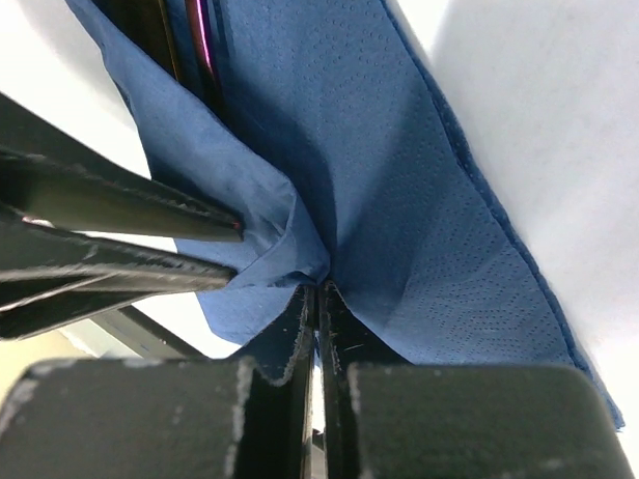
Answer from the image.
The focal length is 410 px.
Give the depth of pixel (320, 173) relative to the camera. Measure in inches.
4.8 inches
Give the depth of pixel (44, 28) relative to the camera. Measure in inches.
5.8 inches
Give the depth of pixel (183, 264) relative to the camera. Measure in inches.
5.2 inches
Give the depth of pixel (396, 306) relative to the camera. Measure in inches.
5.5 inches
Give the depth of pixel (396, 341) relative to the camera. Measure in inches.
5.8 inches
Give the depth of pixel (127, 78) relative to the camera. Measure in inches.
4.9 inches
